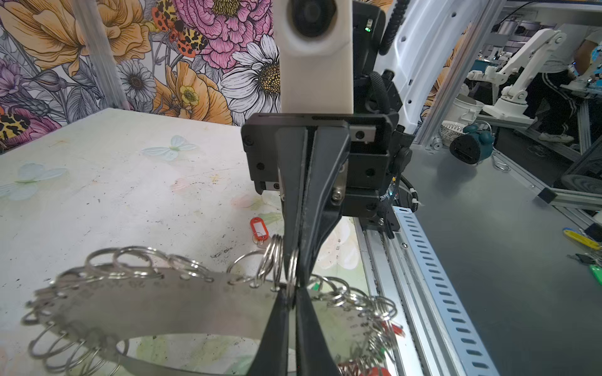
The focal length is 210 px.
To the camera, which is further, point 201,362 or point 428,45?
point 428,45

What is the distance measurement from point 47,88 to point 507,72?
158.6 centimetres

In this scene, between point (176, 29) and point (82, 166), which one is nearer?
point (82, 166)

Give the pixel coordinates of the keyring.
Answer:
(163, 302)

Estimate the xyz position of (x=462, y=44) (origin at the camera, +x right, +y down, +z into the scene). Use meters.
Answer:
(0.445, -0.335, 0.554)

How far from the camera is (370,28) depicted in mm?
169

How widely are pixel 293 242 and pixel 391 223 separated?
354 millimetres

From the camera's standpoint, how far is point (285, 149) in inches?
4.76

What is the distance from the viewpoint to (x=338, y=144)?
0.390 ft

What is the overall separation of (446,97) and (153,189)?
2.572 ft

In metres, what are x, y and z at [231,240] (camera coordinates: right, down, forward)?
(-0.096, 0.087, 0.329)

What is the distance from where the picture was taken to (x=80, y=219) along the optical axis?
32.6cm

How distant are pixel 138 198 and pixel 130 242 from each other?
0.093 m

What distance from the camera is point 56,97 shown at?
1.767 ft

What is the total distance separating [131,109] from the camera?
2.371 feet

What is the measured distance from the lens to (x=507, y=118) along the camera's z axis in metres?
0.944

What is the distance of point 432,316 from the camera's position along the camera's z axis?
0.906 ft
